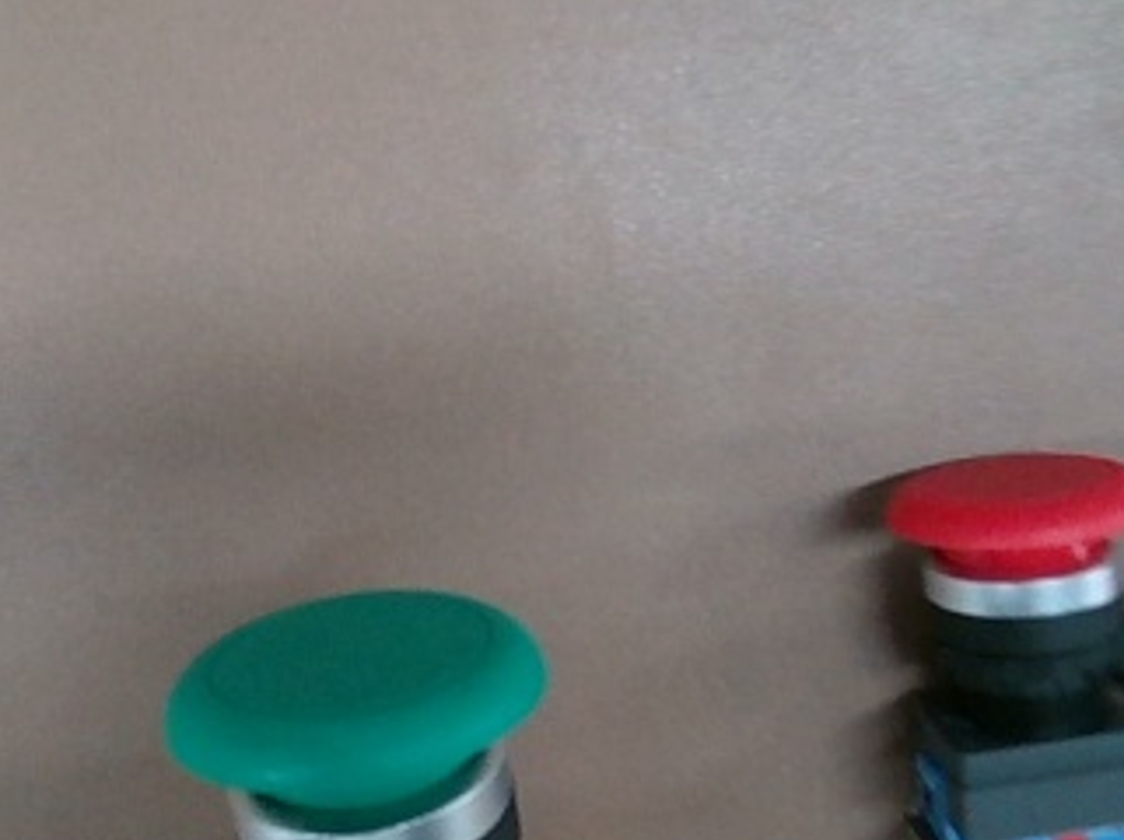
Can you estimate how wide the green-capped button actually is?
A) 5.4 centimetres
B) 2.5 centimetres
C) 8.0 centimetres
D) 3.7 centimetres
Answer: D
